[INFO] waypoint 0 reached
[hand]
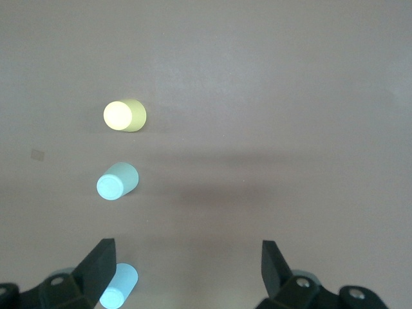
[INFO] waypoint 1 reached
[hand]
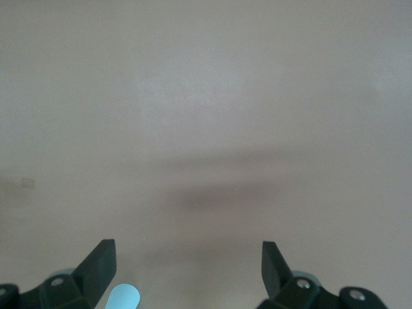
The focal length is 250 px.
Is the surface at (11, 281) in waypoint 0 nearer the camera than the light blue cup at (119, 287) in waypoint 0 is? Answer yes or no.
no
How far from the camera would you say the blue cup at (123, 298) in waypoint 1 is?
0.577 m
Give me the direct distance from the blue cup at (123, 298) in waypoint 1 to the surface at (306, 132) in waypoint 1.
0.575 m
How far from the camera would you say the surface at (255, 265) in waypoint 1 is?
0.619 m
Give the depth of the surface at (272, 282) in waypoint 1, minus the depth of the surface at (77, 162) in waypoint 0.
-0.465 m
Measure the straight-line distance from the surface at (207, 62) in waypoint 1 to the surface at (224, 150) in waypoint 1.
0.200 m
